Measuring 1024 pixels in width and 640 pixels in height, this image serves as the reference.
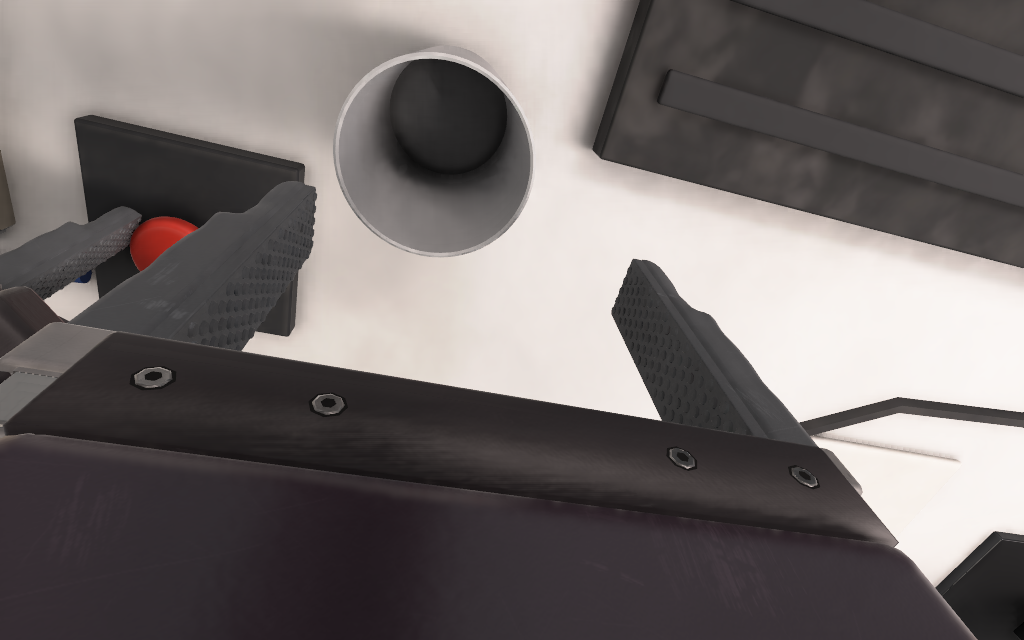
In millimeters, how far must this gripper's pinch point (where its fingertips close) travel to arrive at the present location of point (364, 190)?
68

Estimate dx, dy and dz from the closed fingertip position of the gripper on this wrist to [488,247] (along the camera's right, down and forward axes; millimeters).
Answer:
(-3, -26, 169)

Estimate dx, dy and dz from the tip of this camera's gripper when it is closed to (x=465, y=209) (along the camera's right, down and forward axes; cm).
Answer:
(-1.0, -3.2, 7.4)

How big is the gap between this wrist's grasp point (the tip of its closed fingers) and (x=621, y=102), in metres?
0.162

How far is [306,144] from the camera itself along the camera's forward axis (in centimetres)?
31.2

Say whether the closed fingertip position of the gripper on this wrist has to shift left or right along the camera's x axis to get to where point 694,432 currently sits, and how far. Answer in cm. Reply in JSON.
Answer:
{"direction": "right", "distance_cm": 4.2}

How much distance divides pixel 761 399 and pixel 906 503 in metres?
0.532

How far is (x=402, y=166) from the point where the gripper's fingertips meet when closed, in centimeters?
13.0

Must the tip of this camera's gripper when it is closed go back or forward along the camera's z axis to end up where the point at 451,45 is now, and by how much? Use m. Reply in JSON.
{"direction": "forward", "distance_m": 0.107}

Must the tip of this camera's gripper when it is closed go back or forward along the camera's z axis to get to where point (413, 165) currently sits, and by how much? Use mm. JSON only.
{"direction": "forward", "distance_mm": 121}

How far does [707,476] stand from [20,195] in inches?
16.52

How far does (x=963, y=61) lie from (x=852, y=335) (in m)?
0.201

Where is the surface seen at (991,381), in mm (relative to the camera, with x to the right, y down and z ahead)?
(412, 53, 444)

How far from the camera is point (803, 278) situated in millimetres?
381

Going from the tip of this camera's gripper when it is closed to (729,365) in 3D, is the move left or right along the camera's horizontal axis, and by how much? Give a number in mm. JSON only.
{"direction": "right", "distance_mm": 68}

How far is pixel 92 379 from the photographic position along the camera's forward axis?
0.198 feet

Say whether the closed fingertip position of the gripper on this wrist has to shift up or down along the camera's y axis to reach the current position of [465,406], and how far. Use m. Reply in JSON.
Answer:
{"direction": "down", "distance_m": 0.035}

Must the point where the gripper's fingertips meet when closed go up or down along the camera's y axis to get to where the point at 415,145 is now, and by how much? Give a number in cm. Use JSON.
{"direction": "up", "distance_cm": 8.1}

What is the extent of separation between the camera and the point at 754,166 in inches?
12.26

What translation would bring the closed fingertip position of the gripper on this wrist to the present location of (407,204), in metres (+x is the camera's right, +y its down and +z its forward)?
(-0.038, -0.033, 0.067)
